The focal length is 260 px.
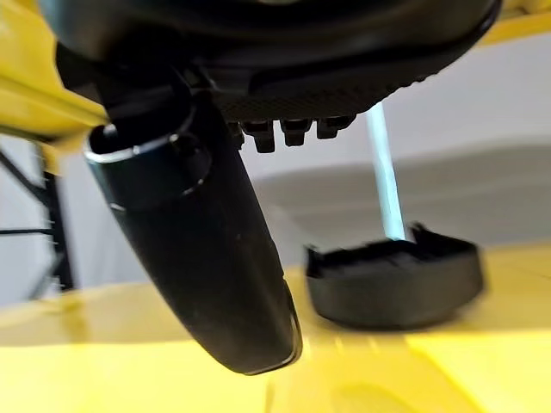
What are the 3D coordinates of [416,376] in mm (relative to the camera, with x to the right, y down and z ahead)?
(75, 86, 136)

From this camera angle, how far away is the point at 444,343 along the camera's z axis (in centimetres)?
16.1

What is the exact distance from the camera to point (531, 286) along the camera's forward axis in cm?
22.1

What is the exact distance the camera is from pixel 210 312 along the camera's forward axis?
71mm

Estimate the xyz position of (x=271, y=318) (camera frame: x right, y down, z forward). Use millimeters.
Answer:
(-1, 31, 77)

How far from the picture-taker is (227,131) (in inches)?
2.48

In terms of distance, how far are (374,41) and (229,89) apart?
0.034 metres

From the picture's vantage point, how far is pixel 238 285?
0.226 feet

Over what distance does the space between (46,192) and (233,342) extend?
36.67 inches

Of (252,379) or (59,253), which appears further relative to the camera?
(59,253)

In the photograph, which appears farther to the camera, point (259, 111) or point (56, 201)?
point (56, 201)

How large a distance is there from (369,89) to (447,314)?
0.668 ft

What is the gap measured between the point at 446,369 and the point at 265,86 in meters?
0.164

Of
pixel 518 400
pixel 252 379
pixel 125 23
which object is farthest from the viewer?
pixel 252 379

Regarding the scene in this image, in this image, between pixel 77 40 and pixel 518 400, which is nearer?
pixel 77 40

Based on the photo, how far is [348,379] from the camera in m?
0.144

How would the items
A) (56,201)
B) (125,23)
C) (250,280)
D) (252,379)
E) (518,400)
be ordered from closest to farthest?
(125,23) < (250,280) < (518,400) < (252,379) < (56,201)

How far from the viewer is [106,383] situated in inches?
7.53

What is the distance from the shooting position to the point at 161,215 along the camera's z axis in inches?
2.28

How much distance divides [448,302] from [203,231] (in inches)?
7.62

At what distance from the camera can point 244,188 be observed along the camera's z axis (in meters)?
0.066

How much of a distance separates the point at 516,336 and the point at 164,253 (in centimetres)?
20.3

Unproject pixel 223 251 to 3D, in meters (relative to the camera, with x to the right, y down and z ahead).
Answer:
(-0.012, 0.009, 0.064)
